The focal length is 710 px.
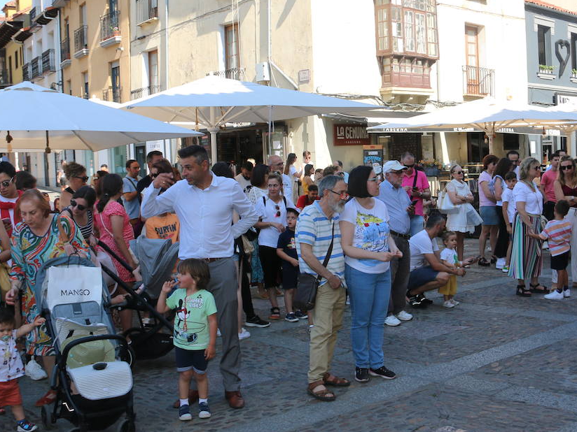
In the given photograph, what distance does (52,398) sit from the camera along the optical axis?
514 cm

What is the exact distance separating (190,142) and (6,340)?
20.0m

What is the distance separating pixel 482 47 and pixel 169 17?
10.7m

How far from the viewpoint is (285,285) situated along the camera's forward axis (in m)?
7.83

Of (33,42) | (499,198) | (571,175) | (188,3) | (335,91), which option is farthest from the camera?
(33,42)

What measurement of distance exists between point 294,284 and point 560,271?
3309mm

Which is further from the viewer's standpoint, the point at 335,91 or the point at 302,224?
the point at 335,91

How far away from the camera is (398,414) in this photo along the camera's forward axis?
4.84 m

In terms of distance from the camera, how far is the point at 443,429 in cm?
452

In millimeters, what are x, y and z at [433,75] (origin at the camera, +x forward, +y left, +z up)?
(22208, -4586, 4452)

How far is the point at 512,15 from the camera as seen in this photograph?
82.1 feet

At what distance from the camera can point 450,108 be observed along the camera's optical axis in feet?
48.5

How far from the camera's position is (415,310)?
830 centimetres

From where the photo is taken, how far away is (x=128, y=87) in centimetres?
2675

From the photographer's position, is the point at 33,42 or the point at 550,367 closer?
the point at 550,367

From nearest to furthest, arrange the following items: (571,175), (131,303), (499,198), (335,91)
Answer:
(131,303) < (571,175) < (499,198) < (335,91)

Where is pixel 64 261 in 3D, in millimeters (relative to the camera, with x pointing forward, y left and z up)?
(5141, 1579, -319)

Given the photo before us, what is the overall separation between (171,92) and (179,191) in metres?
5.39

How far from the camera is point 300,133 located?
65.6 ft

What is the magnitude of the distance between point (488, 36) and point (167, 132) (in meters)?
18.2

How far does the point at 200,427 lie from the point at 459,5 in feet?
68.5

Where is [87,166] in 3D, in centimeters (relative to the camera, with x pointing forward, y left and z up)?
(3260, 901, 226)

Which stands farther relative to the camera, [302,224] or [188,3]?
[188,3]
